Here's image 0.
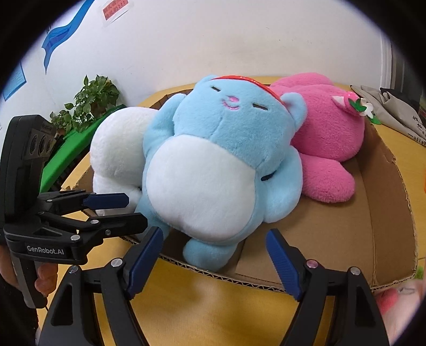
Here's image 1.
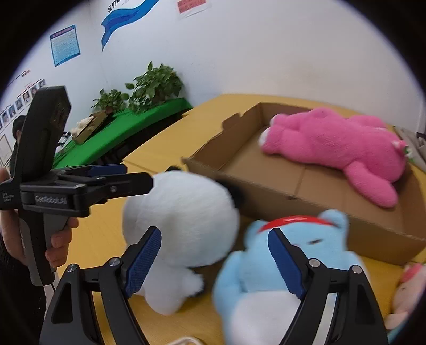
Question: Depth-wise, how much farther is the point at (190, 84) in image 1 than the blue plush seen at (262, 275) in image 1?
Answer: 912 mm

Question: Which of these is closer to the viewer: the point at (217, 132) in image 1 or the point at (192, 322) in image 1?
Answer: the point at (192, 322) in image 1

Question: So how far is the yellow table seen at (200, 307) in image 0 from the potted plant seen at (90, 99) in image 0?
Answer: 1249 mm

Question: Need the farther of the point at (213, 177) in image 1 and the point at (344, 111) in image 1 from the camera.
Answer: the point at (344, 111) in image 1

